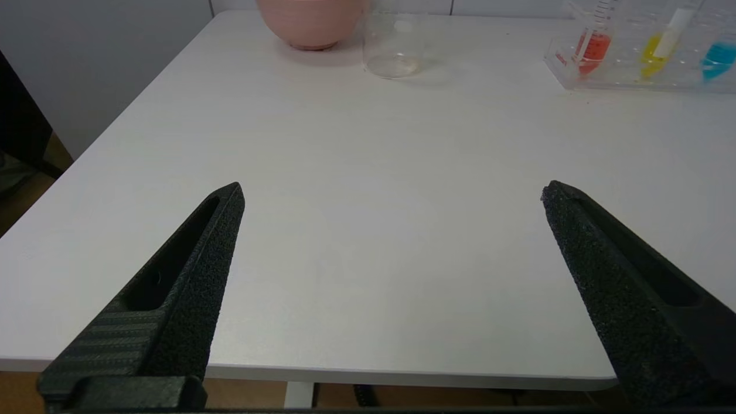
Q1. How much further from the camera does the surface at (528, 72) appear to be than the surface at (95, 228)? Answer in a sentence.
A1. That's about 0.192 metres.

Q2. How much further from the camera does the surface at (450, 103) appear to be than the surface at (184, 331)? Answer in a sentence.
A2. That's about 0.334 metres.

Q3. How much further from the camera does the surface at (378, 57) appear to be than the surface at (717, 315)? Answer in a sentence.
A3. That's about 0.416 metres.

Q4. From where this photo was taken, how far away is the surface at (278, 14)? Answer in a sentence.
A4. I'd estimate 0.459 metres.

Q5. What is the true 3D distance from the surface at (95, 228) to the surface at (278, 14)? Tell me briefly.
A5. approx 0.324 metres

